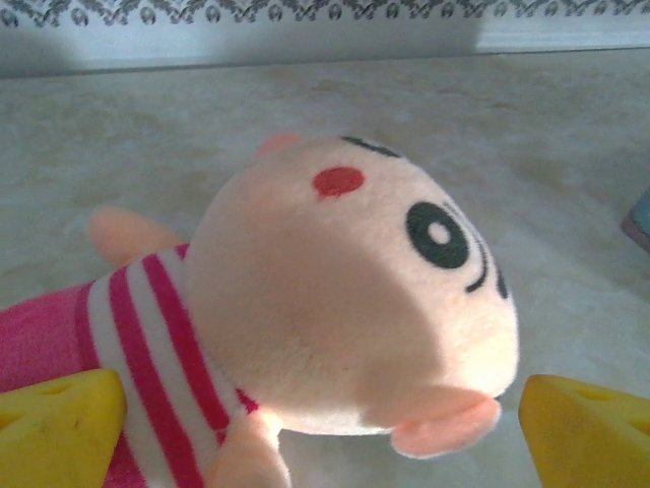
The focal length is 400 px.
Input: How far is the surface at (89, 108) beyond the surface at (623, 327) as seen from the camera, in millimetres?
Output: Approximately 137 millimetres.
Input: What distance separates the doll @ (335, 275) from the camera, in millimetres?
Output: Approximately 105 millimetres.
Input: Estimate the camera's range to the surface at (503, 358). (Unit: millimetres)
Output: Approximately 113 millimetres.
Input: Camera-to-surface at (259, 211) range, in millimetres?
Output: Approximately 117 millimetres.
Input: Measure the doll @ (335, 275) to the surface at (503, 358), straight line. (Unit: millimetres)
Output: Approximately 54 millimetres.
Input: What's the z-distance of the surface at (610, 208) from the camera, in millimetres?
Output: Approximately 260 millimetres.
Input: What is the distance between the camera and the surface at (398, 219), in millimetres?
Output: Approximately 113 millimetres.
